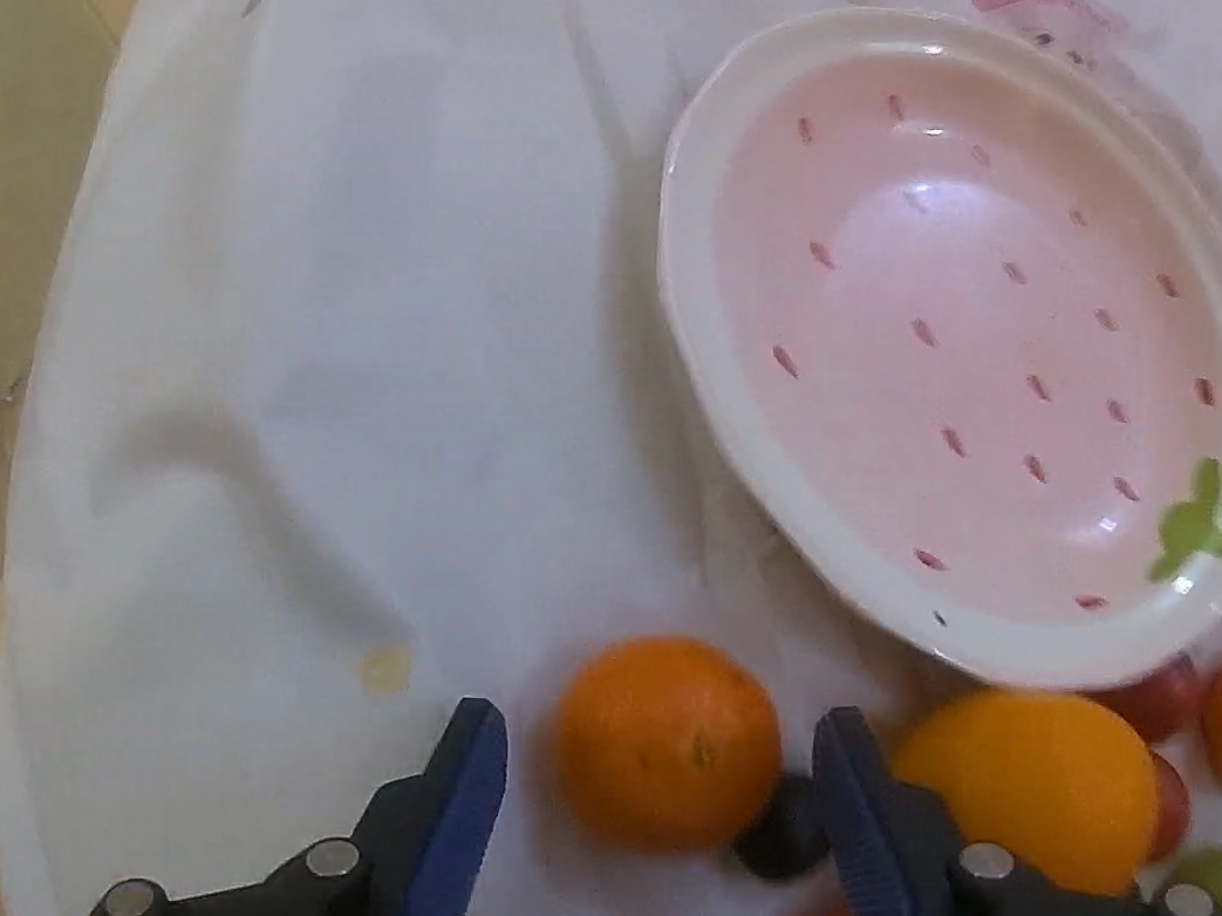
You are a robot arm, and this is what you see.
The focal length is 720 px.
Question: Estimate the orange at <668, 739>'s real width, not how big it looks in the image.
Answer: 4.1 centimeters

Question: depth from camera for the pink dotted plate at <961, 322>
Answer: 18.3 centimeters

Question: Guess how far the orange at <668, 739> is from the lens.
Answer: 11.9 centimeters

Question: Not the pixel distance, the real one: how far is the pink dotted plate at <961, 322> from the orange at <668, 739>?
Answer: 14.1 centimeters

